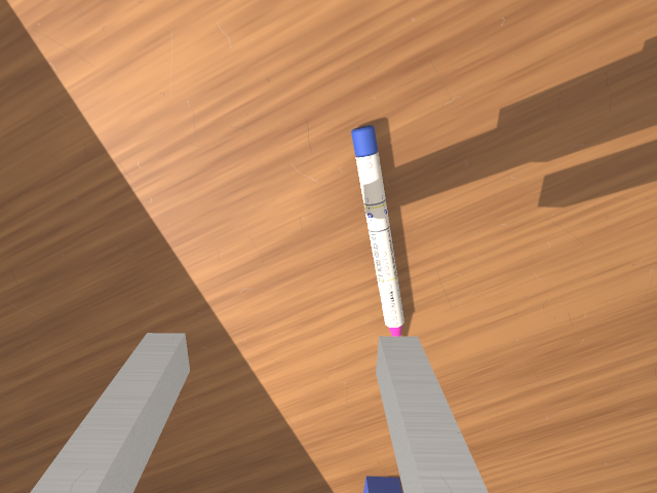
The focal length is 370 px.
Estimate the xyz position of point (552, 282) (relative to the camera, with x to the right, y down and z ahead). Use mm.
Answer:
(140, 23, 241)

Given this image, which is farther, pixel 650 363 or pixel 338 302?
pixel 650 363

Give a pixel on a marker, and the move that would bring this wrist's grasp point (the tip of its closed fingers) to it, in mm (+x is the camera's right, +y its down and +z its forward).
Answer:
(378,225), offset (44, -49, 77)

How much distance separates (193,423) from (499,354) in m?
0.23

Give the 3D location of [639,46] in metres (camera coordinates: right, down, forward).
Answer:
(0.153, -0.099, 0.192)

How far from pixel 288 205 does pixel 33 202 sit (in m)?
0.15

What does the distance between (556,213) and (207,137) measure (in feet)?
0.67

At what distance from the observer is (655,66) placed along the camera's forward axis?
196 millimetres

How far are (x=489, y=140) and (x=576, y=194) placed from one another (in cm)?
6.3

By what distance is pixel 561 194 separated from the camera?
21.9 centimetres

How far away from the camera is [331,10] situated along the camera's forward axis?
0.586 ft

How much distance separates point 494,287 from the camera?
24.0 cm

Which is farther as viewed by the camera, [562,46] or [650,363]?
[650,363]

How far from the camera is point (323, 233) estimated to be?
0.726 feet

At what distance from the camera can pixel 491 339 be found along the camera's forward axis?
255 millimetres

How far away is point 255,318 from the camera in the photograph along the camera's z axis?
0.792ft

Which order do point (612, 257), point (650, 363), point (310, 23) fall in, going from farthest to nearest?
1. point (650, 363)
2. point (612, 257)
3. point (310, 23)

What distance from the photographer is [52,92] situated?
0.18 metres
